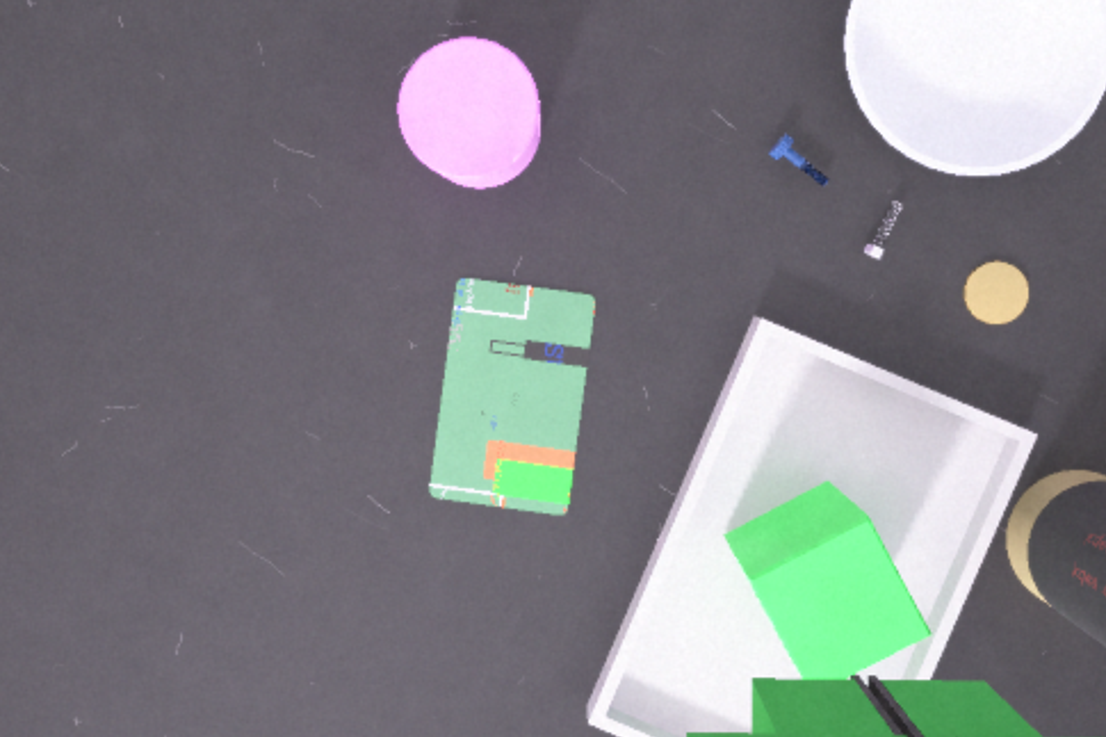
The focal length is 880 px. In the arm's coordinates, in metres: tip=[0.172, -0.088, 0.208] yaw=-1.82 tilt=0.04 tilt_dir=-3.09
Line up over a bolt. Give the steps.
Bolt: pixel (797, 158)
Where the gripper would land: (655, 401)
Offset right in the picture ≈ 0.053 m
Offset up in the picture ≈ 0.092 m
Picture right, in the arm's axes = (cos(yaw), sin(yaw)) = (cos(-1.82), sin(-1.82)) = (-0.247, -0.969)
Picture up, in the arm's axes = (-sin(yaw), cos(yaw)) = (0.969, -0.247)
Move = offset right · picture right + offset up · picture up = 0.053 · (-0.247, -0.969) + 0.092 · (0.969, -0.247) = (0.076, -0.074) m
Goal = tip + move = (0.172, -0.088) + (0.076, -0.074) = (0.248, -0.162) m
Distance to move = √(0.076² + (-0.074)²) = 0.106 m
Lined up before moving (within 0.02 m)? 0.106 ≥ 0.02, so no
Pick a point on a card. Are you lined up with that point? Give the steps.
Card: pixel (511, 395)
Where the gripper would land: (655, 401)
Offset right in the picture ≈ -0.055 m
Offset up in the picture ≈ 0.002 m
Picture right, in the arm's axes = (cos(yaw), sin(yaw)) = (cos(-1.82), sin(-1.82)) = (-0.247, -0.969)
Picture up, in the arm's axes = (-sin(yaw), cos(yaw)) = (0.969, -0.247)
Move = offset right · picture right + offset up · picture up = -0.055 · (-0.247, -0.969) + 0.002 · (0.969, -0.247) = (0.016, 0.053) m
Goal = tip + move = (0.172, -0.088) + (0.016, 0.053) = (0.188, -0.035) m
Distance to move = √(0.016² + 0.053²) = 0.055 m
Lined up (within 0.02 m)? 0.055 ≥ 0.02, so no
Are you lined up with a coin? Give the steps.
Coin: pixel (995, 293)
Where the gripper would land: (655, 401)
Offset right in the picture ≈ 0.129 m
Offset up in the picture ≈ 0.041 m
Picture right, in the arm's axes = (cos(yaw), sin(yaw)) = (cos(-1.82), sin(-1.82)) = (-0.247, -0.969)
Picture up, in the arm's axes = (-sin(yaw), cos(yaw)) = (0.969, -0.247)
Move = offset right · picture right + offset up · picture up = 0.129 · (-0.247, -0.969) + 0.041 · (0.969, -0.247) = (0.008, -0.135) m
Goal = tip + move = (0.172, -0.088) + (0.008, -0.135) = (0.180, -0.223) m
Distance to move = √(0.008² + (-0.135)²) = 0.135 m
Lined up (within 0.02 m)? 0.135 ≥ 0.02, so no
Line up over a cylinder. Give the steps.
Cylinder: pixel (470, 112)
Where the gripper would land: (655, 401)
Offset right in the picture ≈ -0.066 m
Offset up in the picture ≈ 0.104 m
Picture right, in the arm's axes = (cos(yaw), sin(yaw)) = (cos(-1.82), sin(-1.82)) = (-0.247, -0.969)
Picture up, in the arm's axes = (-sin(yaw), cos(yaw)) = (0.969, -0.247)
Move = offset right · picture right + offset up · picture up = -0.066 · (-0.247, -0.969) + 0.104 · (0.969, -0.247) = (0.117, 0.038) m
Goal = tip + move = (0.172, -0.088) + (0.117, 0.038) = (0.289, -0.050) m
Distance to move = √(0.117² + 0.038²) = 0.123 m
Lined up before moving (within 0.02 m)? 0.123 ≥ 0.02, so no
